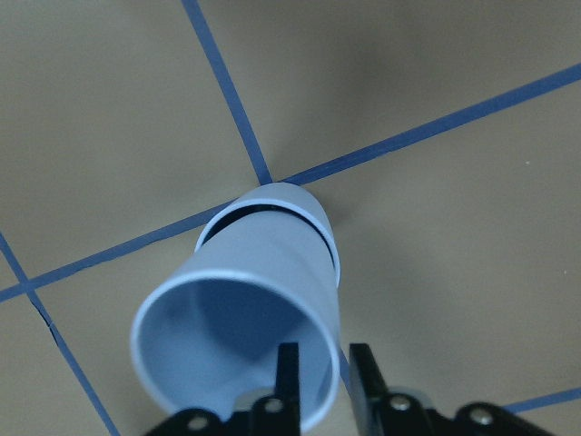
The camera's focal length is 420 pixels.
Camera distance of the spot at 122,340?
About 37.7cm
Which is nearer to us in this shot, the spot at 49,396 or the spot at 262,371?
The spot at 262,371
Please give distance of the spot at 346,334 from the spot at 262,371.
About 15.5cm
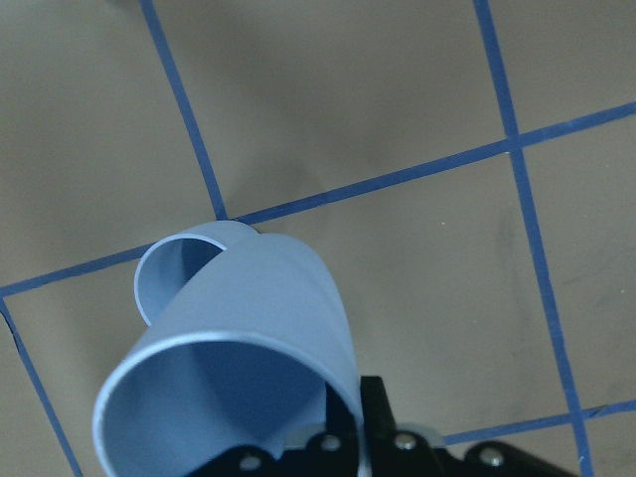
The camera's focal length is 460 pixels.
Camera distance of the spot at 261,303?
About 14.3cm
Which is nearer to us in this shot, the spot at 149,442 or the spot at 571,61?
The spot at 149,442
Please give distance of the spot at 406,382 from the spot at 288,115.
About 24.8cm
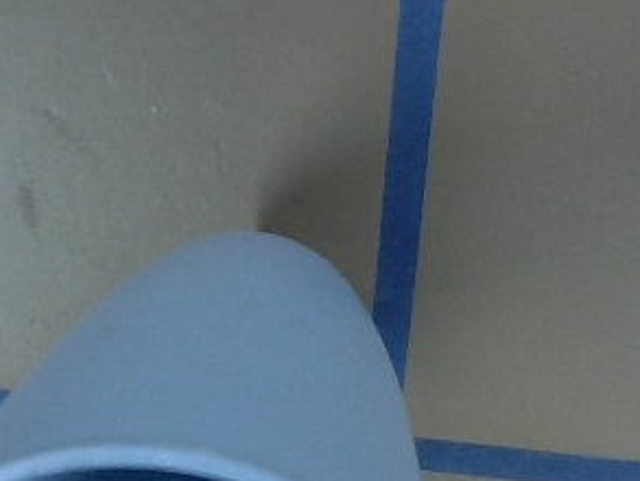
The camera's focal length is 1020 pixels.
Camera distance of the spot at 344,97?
About 23.8cm
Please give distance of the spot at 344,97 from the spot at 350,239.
About 3.5cm
